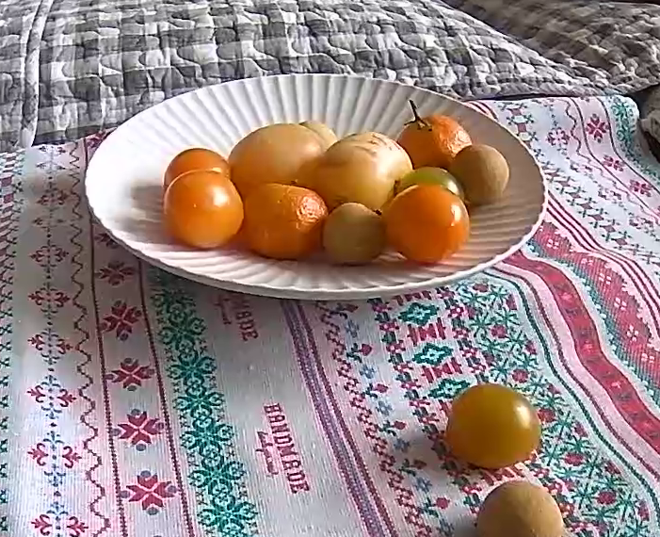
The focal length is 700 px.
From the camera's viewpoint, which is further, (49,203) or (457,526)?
(49,203)

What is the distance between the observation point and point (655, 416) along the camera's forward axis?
25.6cm

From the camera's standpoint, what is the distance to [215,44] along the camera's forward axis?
1.482ft

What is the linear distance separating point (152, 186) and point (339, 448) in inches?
6.50

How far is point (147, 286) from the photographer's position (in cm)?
29.4

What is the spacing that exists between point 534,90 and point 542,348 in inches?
9.36

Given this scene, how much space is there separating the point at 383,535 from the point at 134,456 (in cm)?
9.2

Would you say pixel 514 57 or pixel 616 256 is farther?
pixel 514 57

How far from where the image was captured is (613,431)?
251mm

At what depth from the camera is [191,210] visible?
0.924 feet

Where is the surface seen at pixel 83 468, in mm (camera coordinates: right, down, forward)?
(-85, 67, 224)

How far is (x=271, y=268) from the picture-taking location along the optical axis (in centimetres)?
29.1

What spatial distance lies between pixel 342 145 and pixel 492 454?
153 millimetres

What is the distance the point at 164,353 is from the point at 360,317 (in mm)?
80

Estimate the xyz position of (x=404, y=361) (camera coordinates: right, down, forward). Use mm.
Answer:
(30, 36, 276)

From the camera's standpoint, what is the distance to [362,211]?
292 mm

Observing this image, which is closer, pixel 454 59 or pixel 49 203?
pixel 49 203

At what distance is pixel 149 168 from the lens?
345 mm

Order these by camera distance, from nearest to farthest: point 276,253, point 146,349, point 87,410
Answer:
point 87,410 < point 146,349 < point 276,253

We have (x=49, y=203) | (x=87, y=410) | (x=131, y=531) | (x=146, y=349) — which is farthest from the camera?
(x=49, y=203)

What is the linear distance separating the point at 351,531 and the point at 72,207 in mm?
235

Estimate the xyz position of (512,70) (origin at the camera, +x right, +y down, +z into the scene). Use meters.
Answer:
(0.127, -0.141, 0.464)

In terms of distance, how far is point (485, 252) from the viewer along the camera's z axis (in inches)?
10.99
